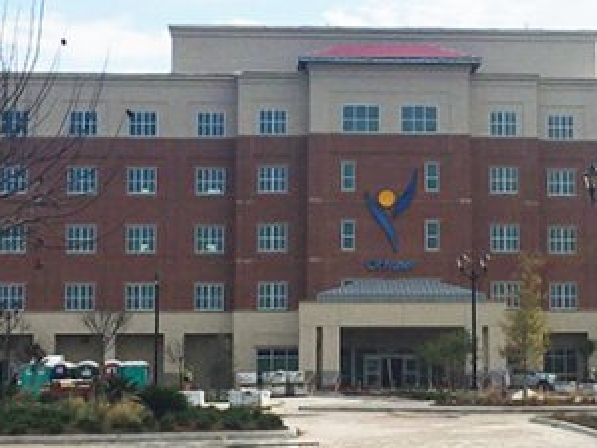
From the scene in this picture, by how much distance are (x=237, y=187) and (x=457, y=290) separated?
519 inches

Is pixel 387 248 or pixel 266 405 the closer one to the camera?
pixel 266 405

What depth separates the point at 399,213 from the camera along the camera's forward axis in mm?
77458

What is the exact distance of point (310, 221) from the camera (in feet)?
255

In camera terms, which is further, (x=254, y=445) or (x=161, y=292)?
(x=161, y=292)

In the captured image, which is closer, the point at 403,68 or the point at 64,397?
the point at 64,397

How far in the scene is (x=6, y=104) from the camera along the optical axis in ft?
53.5

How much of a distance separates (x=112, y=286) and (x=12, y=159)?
61502mm

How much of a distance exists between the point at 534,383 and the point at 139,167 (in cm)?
2528

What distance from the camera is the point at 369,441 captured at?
29.3 metres

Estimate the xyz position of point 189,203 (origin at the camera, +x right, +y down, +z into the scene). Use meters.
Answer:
(-5.73, -1.10, 80.39)

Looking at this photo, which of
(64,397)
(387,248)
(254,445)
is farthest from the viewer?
(387,248)

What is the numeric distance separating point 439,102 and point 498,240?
8010 mm

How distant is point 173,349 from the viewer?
78877 millimetres

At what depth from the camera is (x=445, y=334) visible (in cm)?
7282

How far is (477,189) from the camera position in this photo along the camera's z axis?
3125 inches

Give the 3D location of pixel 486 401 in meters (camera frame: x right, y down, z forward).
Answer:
(5.99, 5.64, 47.97)

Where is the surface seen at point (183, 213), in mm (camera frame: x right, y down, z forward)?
(-6042, -581, 80416)

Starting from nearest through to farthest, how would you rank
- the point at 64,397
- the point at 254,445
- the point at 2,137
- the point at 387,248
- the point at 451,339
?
the point at 2,137, the point at 254,445, the point at 64,397, the point at 451,339, the point at 387,248

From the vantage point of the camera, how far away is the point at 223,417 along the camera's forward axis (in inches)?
1254

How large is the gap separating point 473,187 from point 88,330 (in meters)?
21.3

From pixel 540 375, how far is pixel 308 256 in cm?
1514

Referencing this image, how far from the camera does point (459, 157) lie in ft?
255
